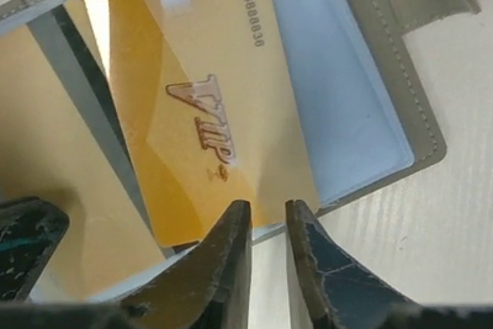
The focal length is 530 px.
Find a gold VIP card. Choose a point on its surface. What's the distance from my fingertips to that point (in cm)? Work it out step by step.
Where the fingertips would meet: pixel (266, 210), depth: about 15.0 cm
Gold VIP card: pixel (181, 11), depth: about 15.9 cm
Ahead = object depth - fingertip depth = 15.9 - 15.0 = 0.9 cm
Right of the fingertips: about -2.5 cm
Down from the fingertips: about -5.8 cm
Total distance = sqrt(ahead^2 + right^2 + down^2) = sqrt(0.9^2 + (-2.5)^2 + (-5.8)^2) = 6.4 cm
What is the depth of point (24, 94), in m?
0.165
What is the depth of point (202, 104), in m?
0.165
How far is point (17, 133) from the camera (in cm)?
16.8
